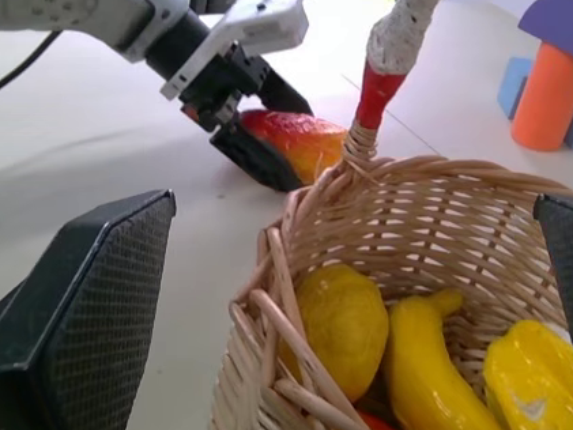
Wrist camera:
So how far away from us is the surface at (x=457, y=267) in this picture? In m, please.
The surface at (x=457, y=267) sits about 0.292 m away.
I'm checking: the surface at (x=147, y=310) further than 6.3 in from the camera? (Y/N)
N
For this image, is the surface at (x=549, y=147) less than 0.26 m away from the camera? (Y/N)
N
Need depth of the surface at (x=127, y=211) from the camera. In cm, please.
Around 8.4 cm.
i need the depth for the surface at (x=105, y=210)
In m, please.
Approximately 0.086 m.
